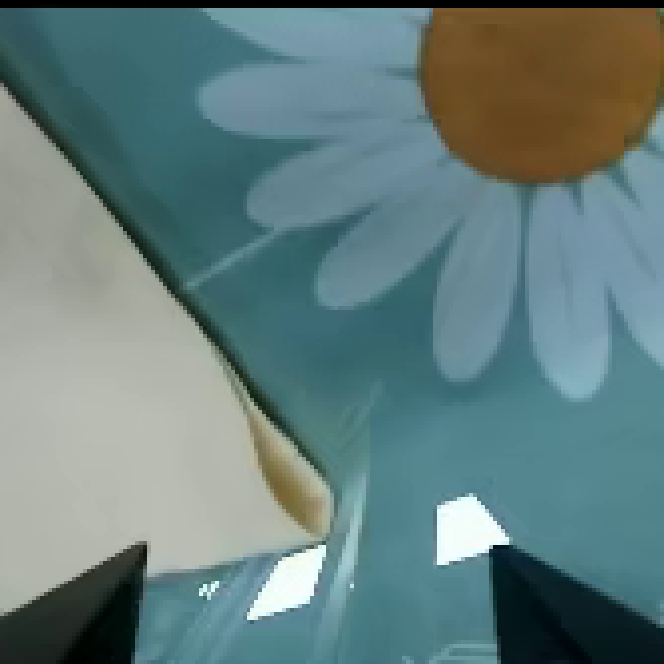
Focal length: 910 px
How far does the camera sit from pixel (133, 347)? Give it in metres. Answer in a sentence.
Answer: The depth of pixel (133, 347) is 0.231 m.
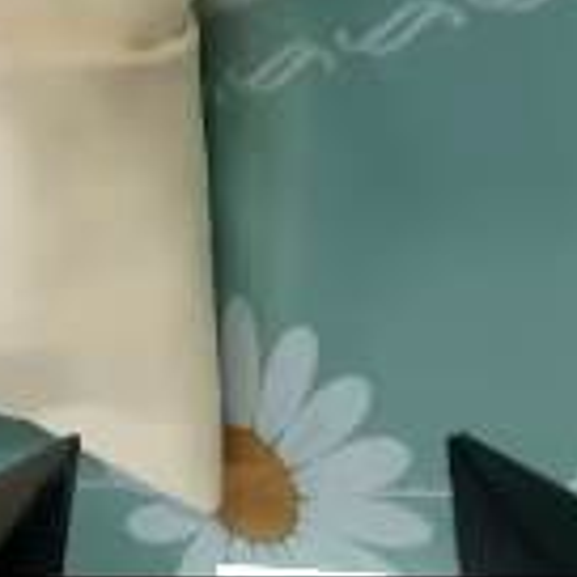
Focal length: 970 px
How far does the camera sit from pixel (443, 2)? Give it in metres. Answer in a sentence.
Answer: The depth of pixel (443, 2) is 0.226 m.
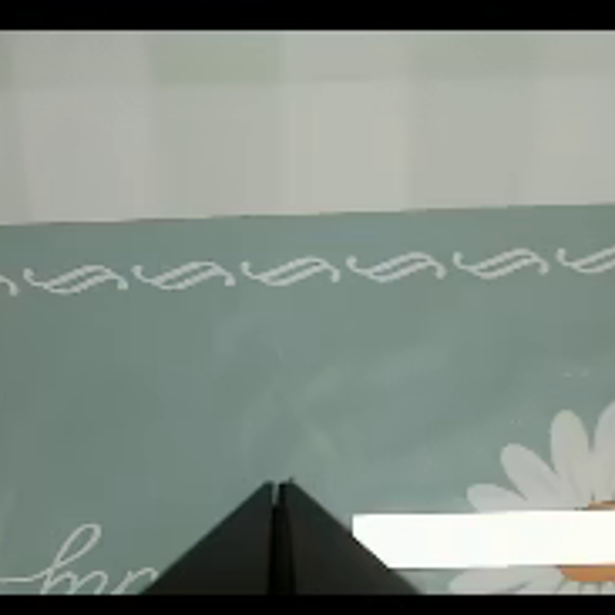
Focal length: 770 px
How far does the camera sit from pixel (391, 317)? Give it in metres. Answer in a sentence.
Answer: The depth of pixel (391, 317) is 0.288 m.
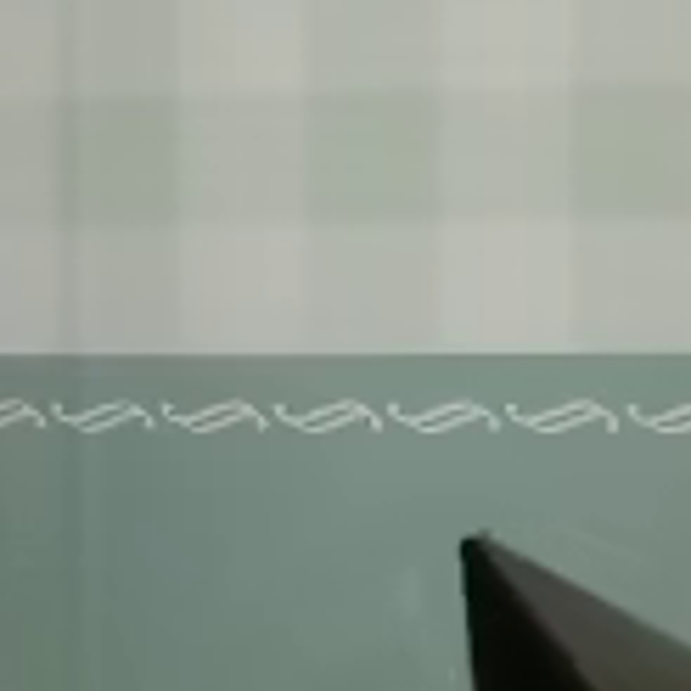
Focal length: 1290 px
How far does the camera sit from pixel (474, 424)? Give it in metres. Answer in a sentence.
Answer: The depth of pixel (474, 424) is 0.413 m.
